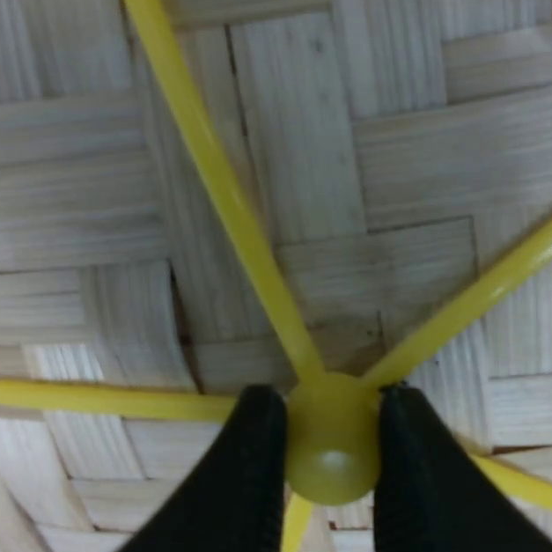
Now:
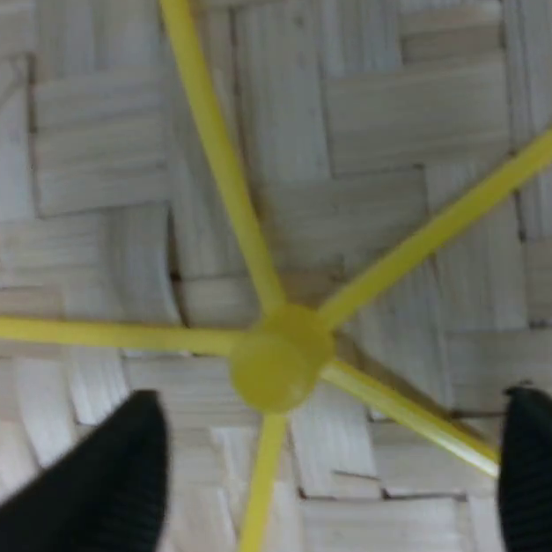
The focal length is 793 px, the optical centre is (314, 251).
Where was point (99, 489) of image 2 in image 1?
on the gripper
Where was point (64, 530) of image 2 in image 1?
on the gripper
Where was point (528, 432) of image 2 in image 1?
on the gripper
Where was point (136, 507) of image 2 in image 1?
on the gripper
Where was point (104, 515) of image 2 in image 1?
on the gripper
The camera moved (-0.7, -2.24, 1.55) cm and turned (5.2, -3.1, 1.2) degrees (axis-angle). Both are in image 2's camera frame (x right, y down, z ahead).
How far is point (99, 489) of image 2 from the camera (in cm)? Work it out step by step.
In image 1: it moves with the camera, so can't triangulate
Depth ~ 8.7 cm
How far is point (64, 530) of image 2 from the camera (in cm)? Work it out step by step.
In image 1: it moves with the camera, so can't triangulate
Depth ~ 7.8 cm
